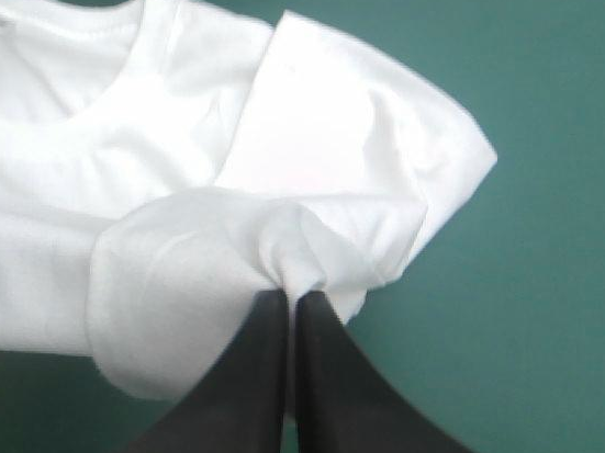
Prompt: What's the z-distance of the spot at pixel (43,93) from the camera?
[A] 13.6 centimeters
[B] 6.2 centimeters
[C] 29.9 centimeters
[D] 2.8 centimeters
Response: [C]

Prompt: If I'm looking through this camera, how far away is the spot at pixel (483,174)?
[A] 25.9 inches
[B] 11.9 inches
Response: [B]

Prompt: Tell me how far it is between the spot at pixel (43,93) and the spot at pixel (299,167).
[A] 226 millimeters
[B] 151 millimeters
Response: [B]

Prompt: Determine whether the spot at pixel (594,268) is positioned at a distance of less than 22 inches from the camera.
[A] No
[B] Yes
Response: [B]

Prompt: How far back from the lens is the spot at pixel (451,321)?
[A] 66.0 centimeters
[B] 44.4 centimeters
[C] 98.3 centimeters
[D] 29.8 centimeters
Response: [D]

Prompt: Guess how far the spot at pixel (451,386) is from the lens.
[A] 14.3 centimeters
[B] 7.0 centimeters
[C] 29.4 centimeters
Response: [C]

